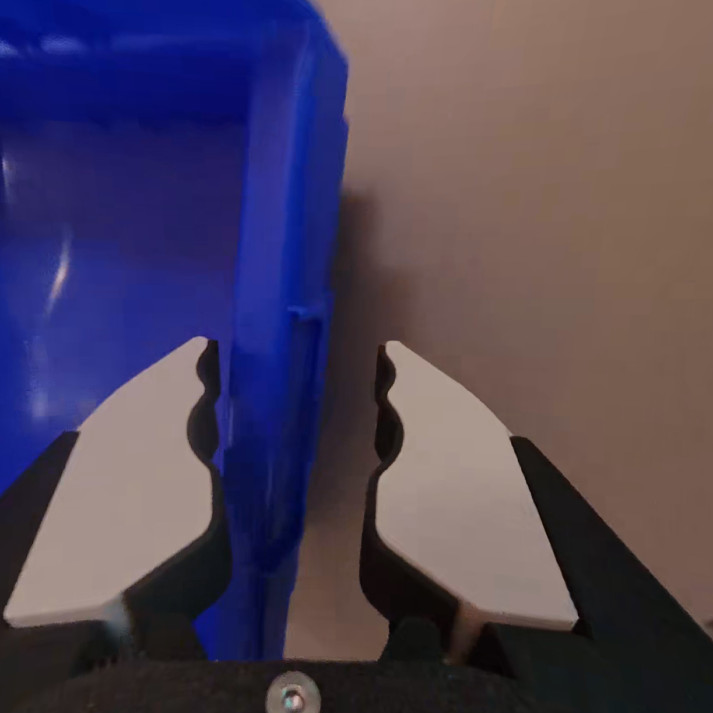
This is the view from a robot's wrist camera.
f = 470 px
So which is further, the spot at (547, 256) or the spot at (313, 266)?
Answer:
The farther one is the spot at (547, 256).
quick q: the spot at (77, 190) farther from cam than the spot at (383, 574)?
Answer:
Yes.
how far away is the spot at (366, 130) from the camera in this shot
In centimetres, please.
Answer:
Approximately 20.2 centimetres.
